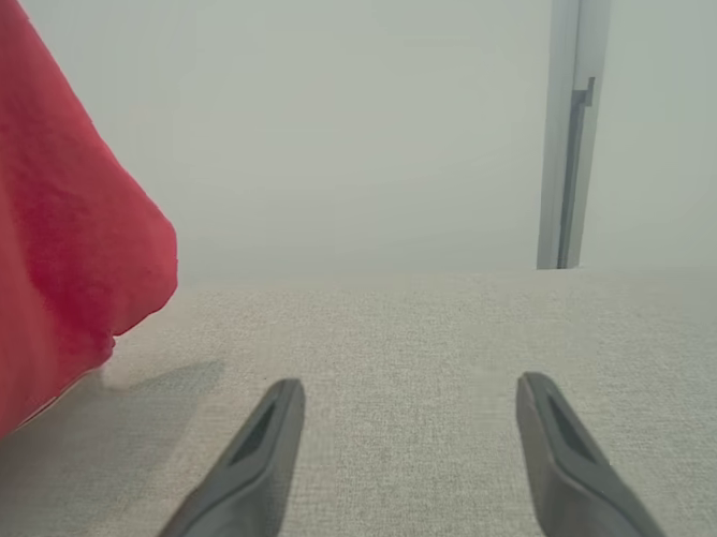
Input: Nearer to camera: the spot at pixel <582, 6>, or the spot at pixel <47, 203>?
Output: The spot at pixel <47, 203>
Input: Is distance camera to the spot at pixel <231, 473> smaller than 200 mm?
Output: Yes
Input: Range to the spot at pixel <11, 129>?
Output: ~259 mm
